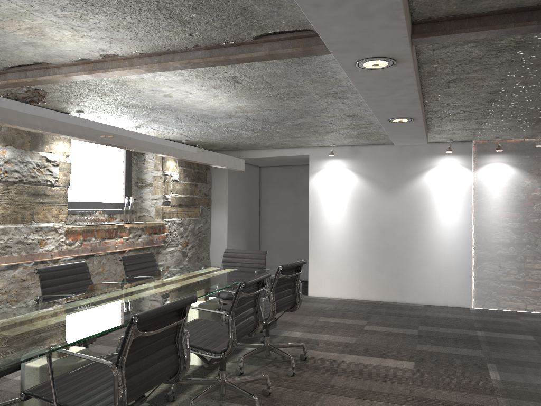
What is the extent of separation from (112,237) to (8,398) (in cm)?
222

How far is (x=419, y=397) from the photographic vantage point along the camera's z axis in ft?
10.3

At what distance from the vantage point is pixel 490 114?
155 inches

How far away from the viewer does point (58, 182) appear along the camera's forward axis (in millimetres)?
4368

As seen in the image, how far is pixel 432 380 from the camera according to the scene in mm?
3447

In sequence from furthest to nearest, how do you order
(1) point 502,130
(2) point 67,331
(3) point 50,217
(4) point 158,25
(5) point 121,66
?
(3) point 50,217
(1) point 502,130
(5) point 121,66
(4) point 158,25
(2) point 67,331

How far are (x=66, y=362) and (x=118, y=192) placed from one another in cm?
371

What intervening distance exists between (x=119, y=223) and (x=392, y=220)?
354 centimetres

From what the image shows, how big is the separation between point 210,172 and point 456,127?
3.73 metres

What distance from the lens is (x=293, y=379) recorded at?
3455 mm

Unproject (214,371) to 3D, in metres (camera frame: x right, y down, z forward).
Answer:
(-0.43, 1.30, 3.61)

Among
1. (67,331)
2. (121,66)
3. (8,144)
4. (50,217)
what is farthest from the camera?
(50,217)

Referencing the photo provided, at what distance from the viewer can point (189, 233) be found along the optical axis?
21.9ft

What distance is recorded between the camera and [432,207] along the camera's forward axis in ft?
20.3

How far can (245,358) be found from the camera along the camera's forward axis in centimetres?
355

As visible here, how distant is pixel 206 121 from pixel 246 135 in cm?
93

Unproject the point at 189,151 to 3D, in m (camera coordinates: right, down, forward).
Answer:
(-0.63, -0.40, 3.62)

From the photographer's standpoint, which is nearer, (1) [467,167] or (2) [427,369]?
(2) [427,369]

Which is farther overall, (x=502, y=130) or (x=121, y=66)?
(x=502, y=130)

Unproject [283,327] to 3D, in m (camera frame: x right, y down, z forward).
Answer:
(0.14, 1.32, 4.96)

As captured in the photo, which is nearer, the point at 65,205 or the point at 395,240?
the point at 65,205

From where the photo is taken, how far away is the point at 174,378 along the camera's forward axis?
230cm

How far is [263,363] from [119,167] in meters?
3.23
